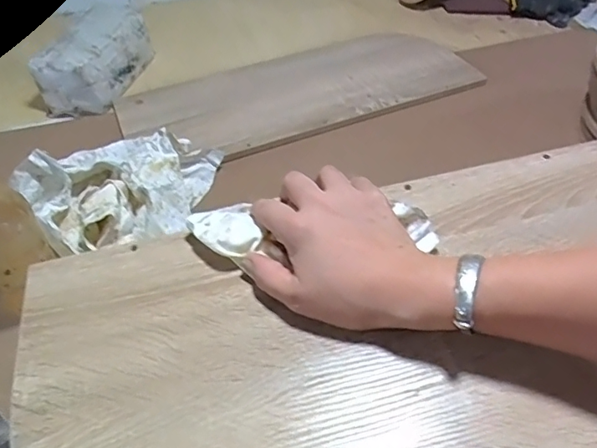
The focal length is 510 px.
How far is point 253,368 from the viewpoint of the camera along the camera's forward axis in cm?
31.3

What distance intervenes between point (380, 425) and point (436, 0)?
1.058 m

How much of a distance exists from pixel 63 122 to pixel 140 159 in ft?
1.002

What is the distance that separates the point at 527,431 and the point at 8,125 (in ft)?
2.868

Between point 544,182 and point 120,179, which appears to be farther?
point 120,179

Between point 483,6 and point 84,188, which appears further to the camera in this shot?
point 483,6

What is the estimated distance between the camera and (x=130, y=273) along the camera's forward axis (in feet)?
1.210

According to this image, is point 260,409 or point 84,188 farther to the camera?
point 84,188

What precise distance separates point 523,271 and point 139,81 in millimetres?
857

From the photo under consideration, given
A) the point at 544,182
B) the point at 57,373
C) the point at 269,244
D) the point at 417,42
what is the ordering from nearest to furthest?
the point at 57,373, the point at 269,244, the point at 544,182, the point at 417,42

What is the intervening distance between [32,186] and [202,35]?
1.717 feet

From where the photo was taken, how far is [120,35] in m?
0.881

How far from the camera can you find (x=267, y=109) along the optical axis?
0.823 meters

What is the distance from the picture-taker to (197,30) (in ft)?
3.366

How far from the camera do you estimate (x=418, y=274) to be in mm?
307

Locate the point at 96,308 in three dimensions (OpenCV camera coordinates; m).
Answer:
(-0.140, 0.058, 0.351)

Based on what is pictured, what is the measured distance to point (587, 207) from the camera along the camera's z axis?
0.394m

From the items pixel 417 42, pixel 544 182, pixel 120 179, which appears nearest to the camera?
pixel 544 182

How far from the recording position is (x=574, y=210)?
0.392 m

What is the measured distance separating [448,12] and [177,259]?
3.185ft

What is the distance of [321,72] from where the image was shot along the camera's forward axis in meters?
0.902

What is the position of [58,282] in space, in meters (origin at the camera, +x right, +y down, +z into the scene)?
(-0.175, 0.042, 0.369)

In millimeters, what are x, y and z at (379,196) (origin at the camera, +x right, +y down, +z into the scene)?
(55, -19, 347)
